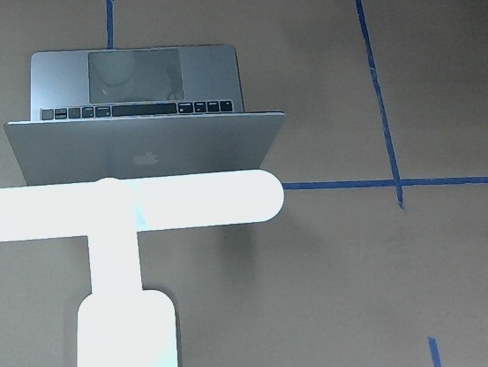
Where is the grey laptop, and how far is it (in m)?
(108, 111), 0.873 m
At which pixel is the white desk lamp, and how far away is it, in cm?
(128, 364), 42.7 cm
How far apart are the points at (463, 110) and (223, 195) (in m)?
0.597
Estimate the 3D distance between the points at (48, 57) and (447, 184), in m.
0.605
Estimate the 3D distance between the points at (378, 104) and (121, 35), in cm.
40.1
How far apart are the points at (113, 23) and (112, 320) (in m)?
0.593
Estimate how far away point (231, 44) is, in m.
0.937
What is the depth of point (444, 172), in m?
0.869
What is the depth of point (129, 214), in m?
0.459
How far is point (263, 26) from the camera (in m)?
0.960
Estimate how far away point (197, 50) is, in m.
0.921
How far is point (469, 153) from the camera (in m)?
0.885
